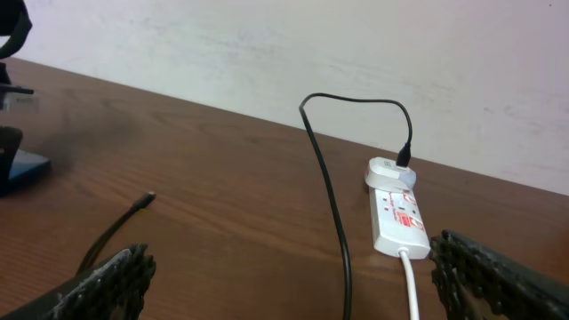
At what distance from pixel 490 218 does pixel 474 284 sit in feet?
1.561

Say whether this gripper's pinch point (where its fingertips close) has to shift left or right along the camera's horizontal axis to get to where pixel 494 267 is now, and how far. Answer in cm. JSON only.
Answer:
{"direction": "right", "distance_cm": 5.2}

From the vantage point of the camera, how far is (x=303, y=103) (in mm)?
595

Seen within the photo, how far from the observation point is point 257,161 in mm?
479

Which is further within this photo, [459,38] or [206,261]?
[459,38]

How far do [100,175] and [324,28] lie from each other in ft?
1.444

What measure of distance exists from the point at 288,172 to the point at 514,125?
0.450 meters

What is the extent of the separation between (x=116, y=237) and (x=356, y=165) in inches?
15.40

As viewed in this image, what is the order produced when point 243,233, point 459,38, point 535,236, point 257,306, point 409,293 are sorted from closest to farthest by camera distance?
point 257,306
point 409,293
point 243,233
point 535,236
point 459,38

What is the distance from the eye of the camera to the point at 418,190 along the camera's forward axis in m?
0.488

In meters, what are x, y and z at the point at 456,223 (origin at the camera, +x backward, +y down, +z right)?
(-0.425, 0.096, 0.259)

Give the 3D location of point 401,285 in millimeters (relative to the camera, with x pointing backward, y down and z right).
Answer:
(-307, 136, 128)

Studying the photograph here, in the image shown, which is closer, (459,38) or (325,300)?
(325,300)

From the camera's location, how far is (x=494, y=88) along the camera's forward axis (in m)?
0.527

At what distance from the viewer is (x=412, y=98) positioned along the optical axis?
0.562m

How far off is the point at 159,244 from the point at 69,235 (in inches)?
3.51

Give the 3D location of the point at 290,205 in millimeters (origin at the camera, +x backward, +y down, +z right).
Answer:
(-394, 64, 11)

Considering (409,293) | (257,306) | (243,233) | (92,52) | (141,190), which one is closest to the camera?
(257,306)

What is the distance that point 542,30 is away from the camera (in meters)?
0.480

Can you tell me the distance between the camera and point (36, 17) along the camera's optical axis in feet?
2.053

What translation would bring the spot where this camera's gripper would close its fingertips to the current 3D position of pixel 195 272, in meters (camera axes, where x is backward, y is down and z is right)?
(-0.184, 0.076, -0.084)

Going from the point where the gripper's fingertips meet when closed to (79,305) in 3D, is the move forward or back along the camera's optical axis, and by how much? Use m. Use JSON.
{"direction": "back", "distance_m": 0.033}

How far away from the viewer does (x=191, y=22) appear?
22.40 inches

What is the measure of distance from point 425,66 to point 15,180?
64.4 centimetres

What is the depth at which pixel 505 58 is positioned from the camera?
505 mm

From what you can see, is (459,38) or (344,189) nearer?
(344,189)

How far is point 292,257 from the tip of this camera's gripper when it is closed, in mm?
234
